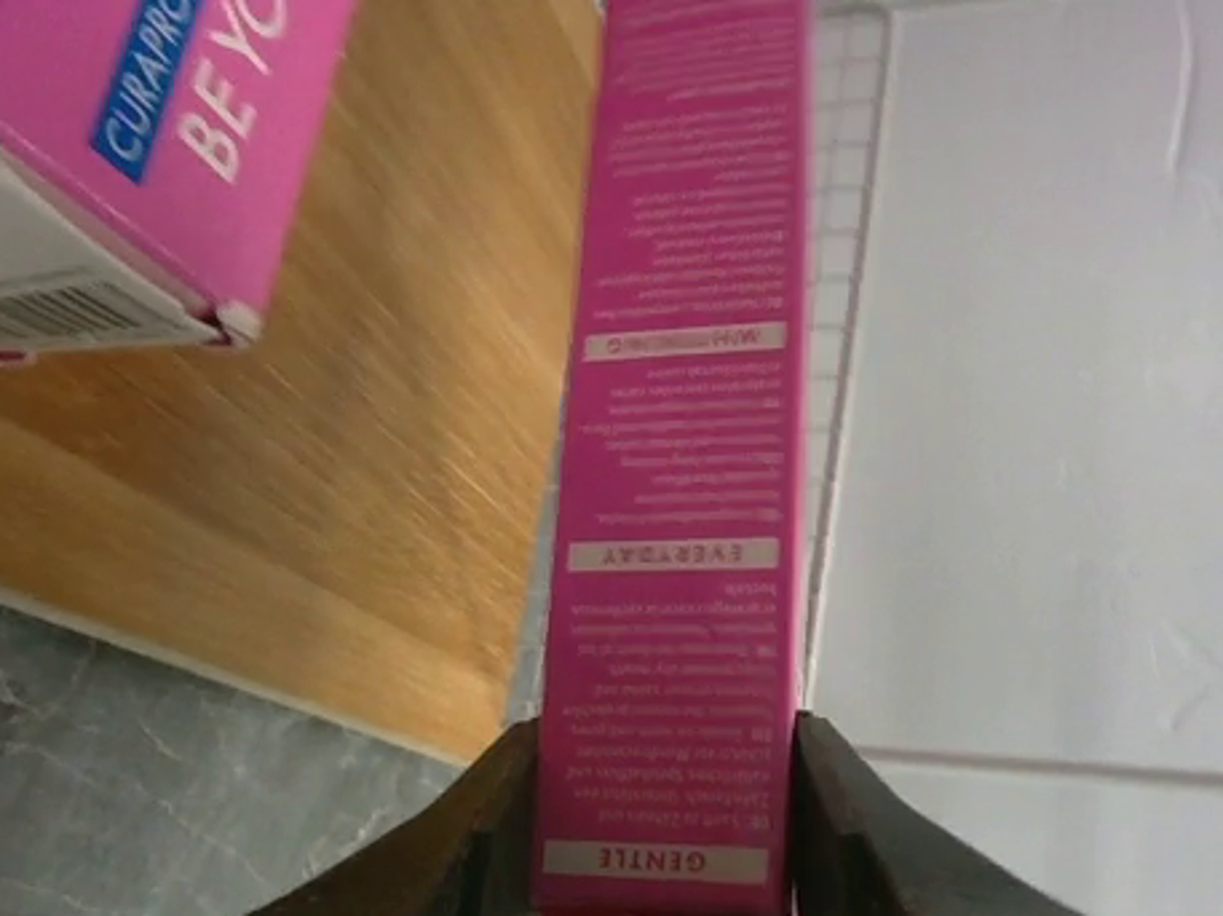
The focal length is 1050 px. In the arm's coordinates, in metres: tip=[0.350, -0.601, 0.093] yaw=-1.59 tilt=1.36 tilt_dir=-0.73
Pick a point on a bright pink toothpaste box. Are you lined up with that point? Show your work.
Bright pink toothpaste box: pixel (62, 156)
Going straight down, the gripper lands at: (239, 722)
Gap right in the picture ≈ -0.078 m
Gap up in the picture ≈ 0.058 m
Picture right, in the arm's axes = (cos(yaw), sin(yaw)) = (cos(-1.59), sin(-1.59)) = (-0.019, -1.000)
Picture up, in the arm's axes = (-sin(yaw), cos(yaw)) = (1.000, -0.019)
Move = gap right × picture right + gap up × picture up = -0.078 × (-0.019, -1.000) + 0.058 × (1.000, -0.019) = (0.059, 0.077) m
Target = tip + move = (0.350, -0.601) + (0.059, 0.077) = (0.409, -0.524) m
Distance to move = √(0.059² + 0.077²) = 0.097 m
Lined up (within 0.02 m)? 0.097 ≥ 0.02, so no
